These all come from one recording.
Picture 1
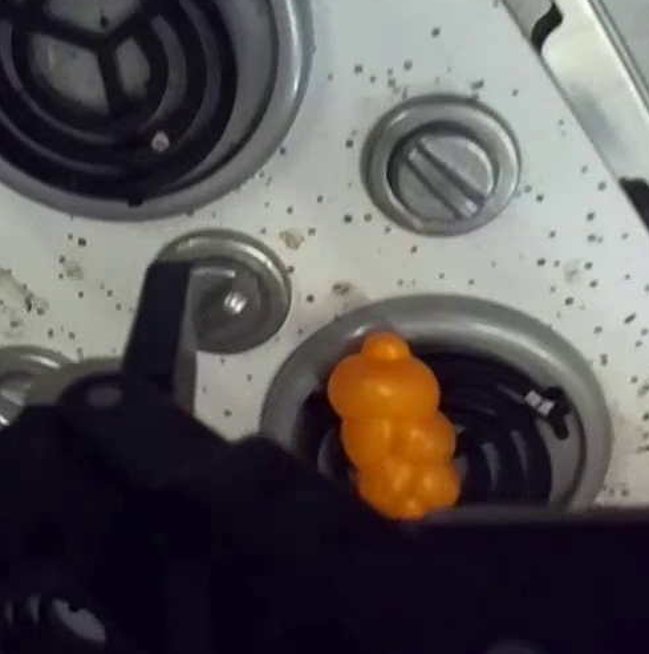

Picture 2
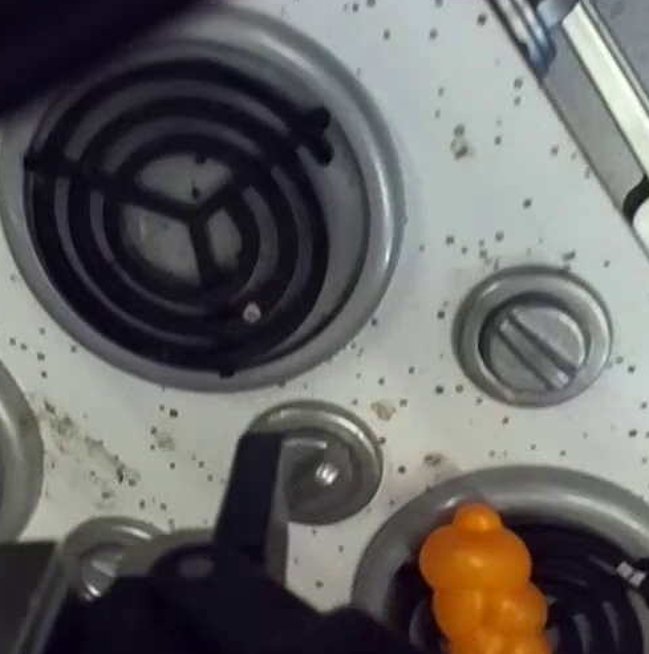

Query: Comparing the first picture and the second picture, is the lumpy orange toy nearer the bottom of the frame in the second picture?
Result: yes
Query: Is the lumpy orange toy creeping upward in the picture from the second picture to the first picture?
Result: yes
